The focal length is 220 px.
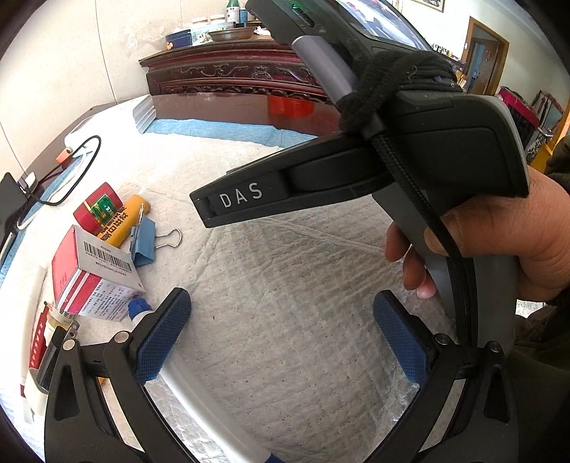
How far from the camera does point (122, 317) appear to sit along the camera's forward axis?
9.8cm

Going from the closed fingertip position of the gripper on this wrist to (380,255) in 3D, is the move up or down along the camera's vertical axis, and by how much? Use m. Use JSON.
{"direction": "up", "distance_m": 0.021}

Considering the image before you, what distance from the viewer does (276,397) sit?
0.267 feet

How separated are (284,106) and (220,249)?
8.42 inches

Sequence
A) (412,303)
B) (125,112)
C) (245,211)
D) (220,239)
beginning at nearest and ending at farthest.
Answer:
(245,211) → (412,303) → (220,239) → (125,112)

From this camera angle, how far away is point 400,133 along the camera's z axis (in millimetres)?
42

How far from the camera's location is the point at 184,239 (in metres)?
0.132

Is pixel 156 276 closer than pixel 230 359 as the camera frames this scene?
No

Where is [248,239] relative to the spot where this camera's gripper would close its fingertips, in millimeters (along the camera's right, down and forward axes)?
(-20, -31, 1)

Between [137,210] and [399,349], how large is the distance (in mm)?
178

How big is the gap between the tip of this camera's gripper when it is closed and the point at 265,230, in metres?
0.038

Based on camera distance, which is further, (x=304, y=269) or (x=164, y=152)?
(x=164, y=152)

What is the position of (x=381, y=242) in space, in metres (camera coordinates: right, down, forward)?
(0.063, 0.006, 0.131)

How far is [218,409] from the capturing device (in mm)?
76

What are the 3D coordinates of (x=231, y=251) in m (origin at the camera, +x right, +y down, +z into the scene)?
(-0.030, 0.011, 0.127)

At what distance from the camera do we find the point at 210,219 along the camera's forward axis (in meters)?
0.094

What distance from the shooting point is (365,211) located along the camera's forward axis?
0.479ft

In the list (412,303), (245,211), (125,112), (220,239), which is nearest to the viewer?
(245,211)

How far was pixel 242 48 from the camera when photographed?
1.299ft

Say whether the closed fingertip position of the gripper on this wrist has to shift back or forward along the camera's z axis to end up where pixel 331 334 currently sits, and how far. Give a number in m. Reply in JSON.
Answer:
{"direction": "back", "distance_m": 0.031}

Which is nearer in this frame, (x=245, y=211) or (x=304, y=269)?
(x=245, y=211)

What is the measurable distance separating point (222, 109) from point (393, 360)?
1.009 ft

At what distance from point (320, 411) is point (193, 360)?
66 mm

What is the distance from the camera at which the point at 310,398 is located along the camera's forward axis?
8.1cm

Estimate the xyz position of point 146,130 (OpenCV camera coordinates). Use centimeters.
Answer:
(-17.7, -13.4, 22.5)

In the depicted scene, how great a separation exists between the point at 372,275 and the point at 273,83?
0.533 metres

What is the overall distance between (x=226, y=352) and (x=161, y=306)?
0.127 feet
